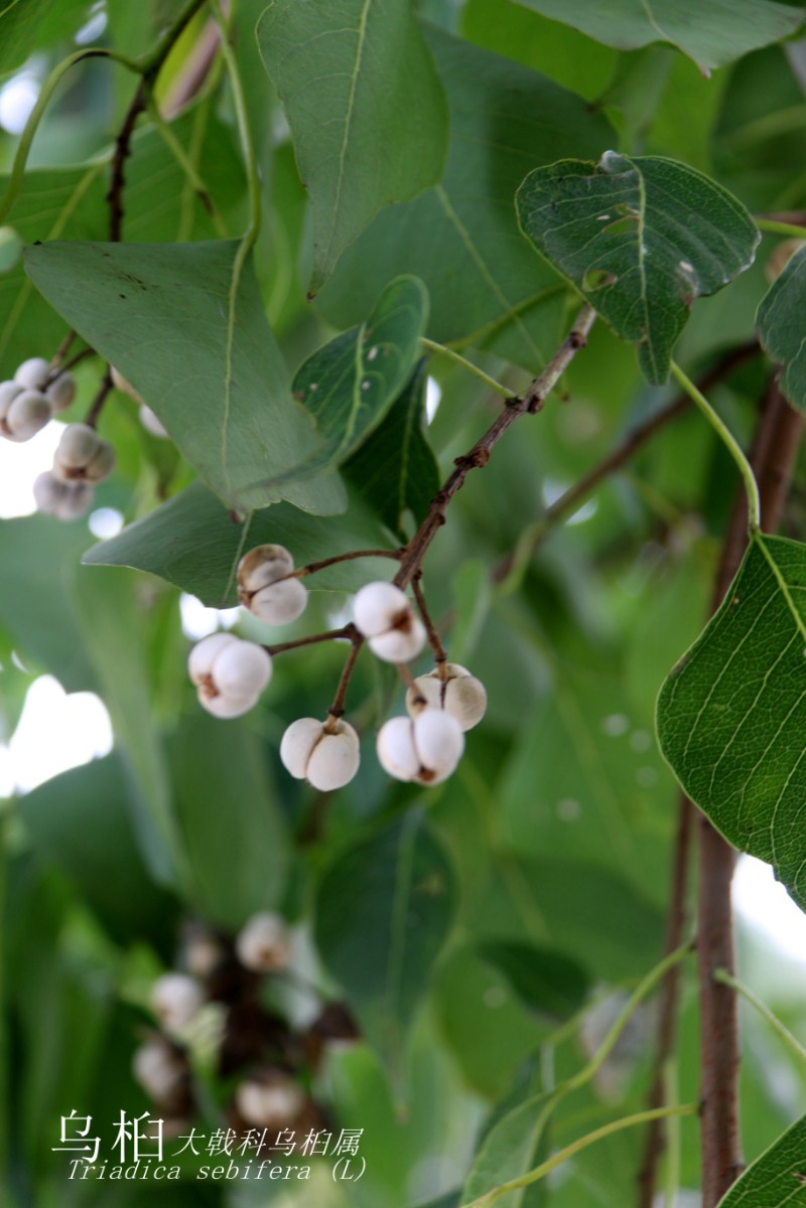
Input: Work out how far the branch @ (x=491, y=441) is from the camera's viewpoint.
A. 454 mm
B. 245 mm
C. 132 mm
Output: B.
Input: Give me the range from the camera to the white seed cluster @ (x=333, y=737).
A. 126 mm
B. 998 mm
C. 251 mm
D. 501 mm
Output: C.
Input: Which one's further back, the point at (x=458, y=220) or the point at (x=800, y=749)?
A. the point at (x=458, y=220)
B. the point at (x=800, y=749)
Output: A.
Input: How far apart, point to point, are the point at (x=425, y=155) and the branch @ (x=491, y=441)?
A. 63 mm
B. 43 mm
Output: A.
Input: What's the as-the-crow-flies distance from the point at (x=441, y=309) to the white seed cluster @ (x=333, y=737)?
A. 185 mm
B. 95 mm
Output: B.
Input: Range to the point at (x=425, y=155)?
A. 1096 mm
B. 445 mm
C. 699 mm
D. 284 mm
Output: D.
